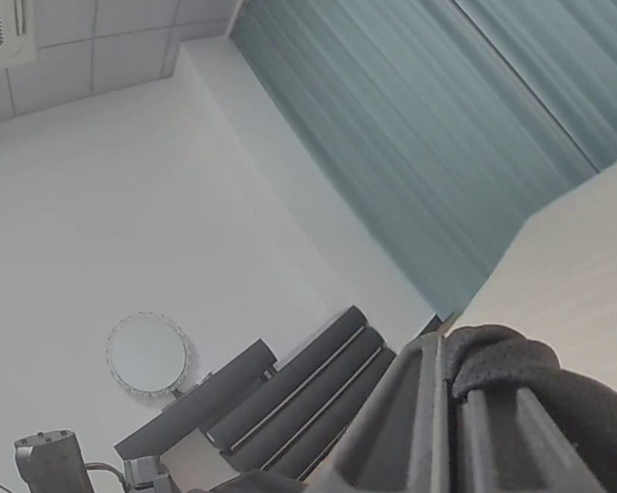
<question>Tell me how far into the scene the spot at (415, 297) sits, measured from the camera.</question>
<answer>2.84 m.</answer>
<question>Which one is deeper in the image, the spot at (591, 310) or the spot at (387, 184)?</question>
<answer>The spot at (387, 184).</answer>
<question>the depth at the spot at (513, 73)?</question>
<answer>1.57 m.</answer>
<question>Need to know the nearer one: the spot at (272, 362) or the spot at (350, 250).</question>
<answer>The spot at (272, 362).</answer>
